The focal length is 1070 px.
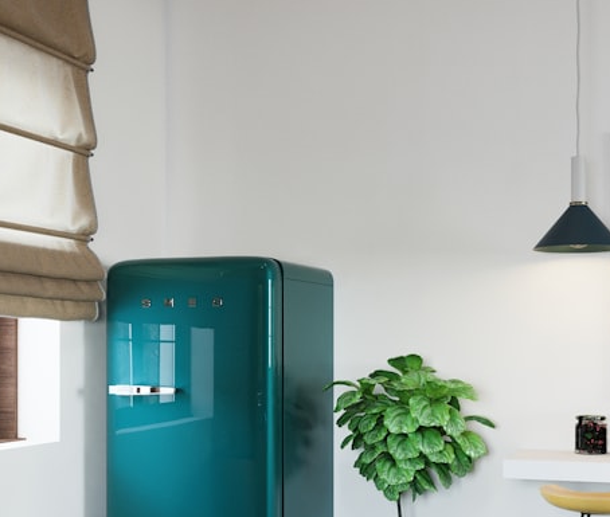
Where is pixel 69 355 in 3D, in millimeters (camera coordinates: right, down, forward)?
(-842, 350, 3864)

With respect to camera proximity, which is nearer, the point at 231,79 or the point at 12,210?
the point at 12,210

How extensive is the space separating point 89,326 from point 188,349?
453 millimetres

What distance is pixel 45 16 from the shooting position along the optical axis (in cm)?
373

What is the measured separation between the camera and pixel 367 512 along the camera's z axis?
414cm

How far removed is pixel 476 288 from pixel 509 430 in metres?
0.56

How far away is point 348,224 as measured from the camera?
14.0 ft

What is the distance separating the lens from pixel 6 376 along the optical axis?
379 centimetres

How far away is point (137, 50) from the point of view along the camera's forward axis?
173 inches

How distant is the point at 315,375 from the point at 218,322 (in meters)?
0.51

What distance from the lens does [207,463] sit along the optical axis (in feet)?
12.2

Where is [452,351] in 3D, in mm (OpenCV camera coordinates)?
(567, 357, 4063)

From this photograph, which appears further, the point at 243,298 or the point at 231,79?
the point at 231,79

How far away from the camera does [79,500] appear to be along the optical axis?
390cm

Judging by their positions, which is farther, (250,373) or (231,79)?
(231,79)

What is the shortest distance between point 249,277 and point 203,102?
3.65ft

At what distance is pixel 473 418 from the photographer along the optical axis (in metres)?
3.84

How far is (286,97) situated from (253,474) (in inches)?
62.3

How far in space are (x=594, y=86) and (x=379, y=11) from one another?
911 millimetres

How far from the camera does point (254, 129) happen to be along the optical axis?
4434mm

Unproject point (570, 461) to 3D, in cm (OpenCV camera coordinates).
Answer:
(90, 69, 354)
